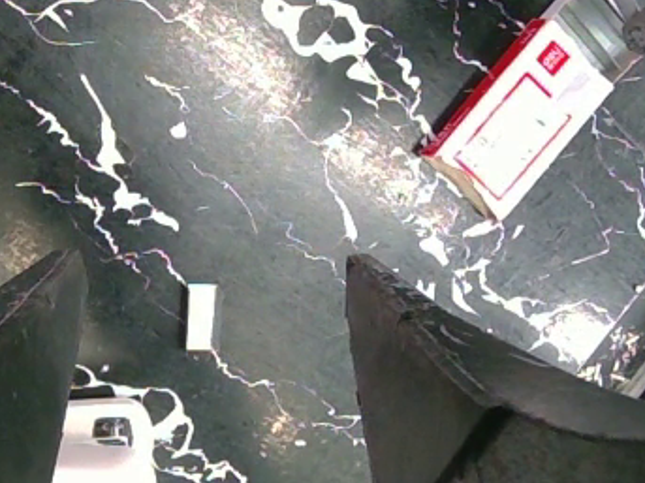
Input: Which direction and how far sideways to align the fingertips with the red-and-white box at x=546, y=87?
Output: 12.3 cm right
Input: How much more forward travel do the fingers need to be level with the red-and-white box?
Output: 12.1 cm
